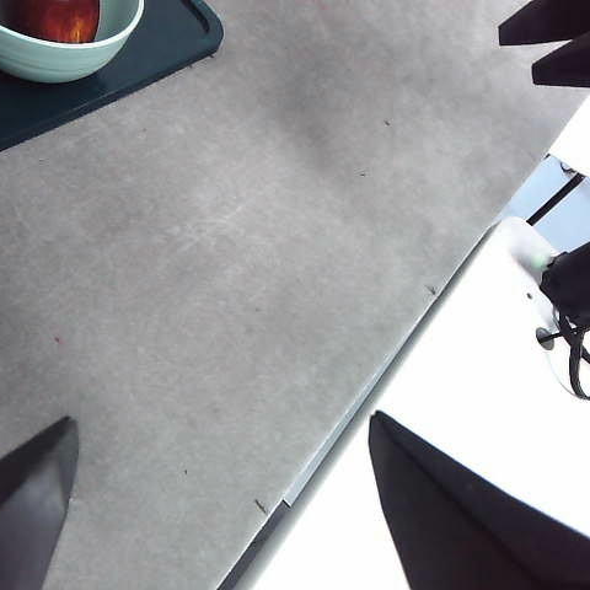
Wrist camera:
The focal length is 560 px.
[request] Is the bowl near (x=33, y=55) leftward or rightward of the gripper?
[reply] The answer is left.
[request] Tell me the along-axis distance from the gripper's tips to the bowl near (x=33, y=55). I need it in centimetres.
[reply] 23.4 centimetres forward.
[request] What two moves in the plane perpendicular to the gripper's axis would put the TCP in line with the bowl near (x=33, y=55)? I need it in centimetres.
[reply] It's 10.8 centimetres left and 8.7 centimetres up in the gripper's frame.
